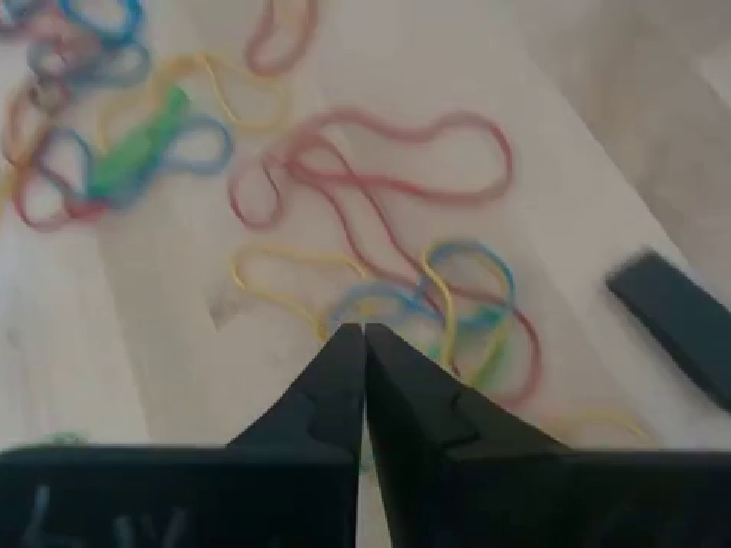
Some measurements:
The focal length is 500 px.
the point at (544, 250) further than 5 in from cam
yep
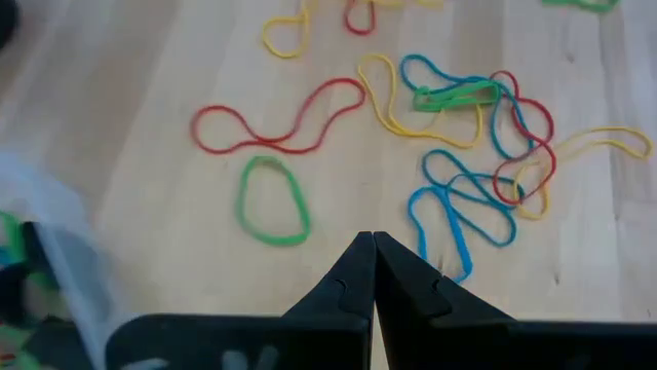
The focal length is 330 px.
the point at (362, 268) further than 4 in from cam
nope
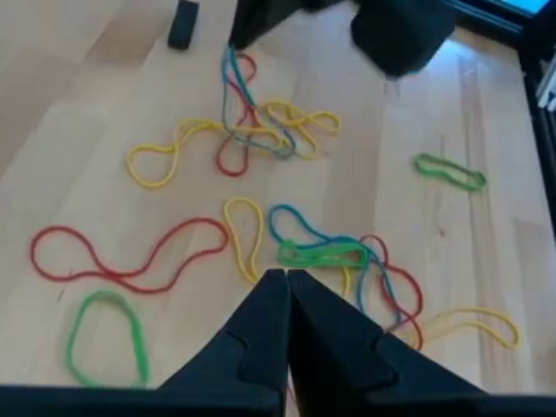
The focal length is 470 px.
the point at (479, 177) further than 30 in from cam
nope
